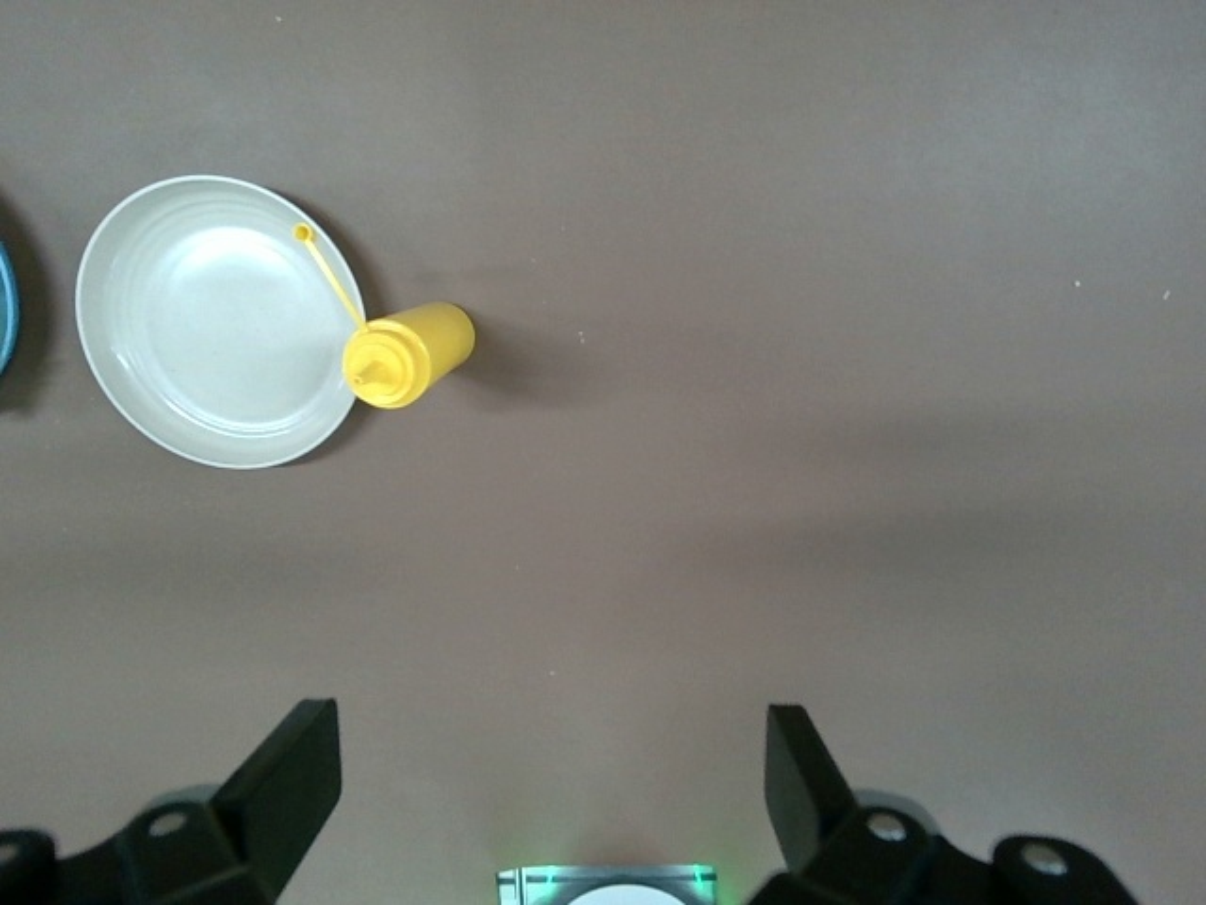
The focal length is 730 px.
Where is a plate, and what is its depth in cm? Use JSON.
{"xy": [215, 329], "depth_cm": 51.8}
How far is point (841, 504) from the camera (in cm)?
55.5
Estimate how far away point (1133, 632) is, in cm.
58.4
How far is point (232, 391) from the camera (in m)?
0.528
